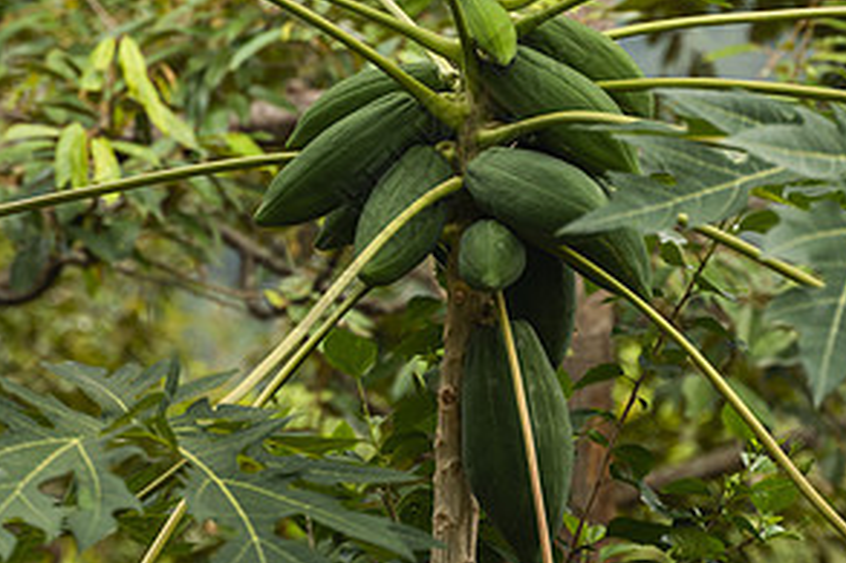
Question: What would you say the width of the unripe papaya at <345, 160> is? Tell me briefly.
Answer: The real-world width of the unripe papaya at <345, 160> is close to 0.07 m.

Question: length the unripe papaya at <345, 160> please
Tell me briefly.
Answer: End to end, the unripe papaya at <345, 160> spans about 0.20 m.

